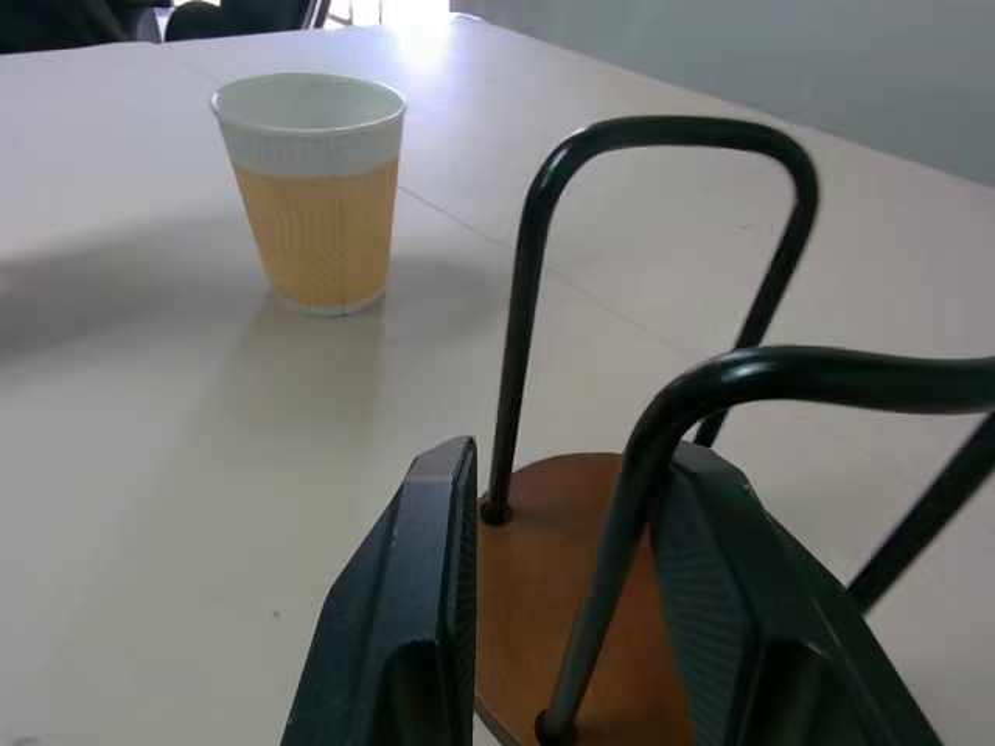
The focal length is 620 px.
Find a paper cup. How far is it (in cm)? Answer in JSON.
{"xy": [313, 140], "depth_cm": 23.0}
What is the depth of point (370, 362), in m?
0.259
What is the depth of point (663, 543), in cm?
8.6
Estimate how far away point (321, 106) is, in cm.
28.1
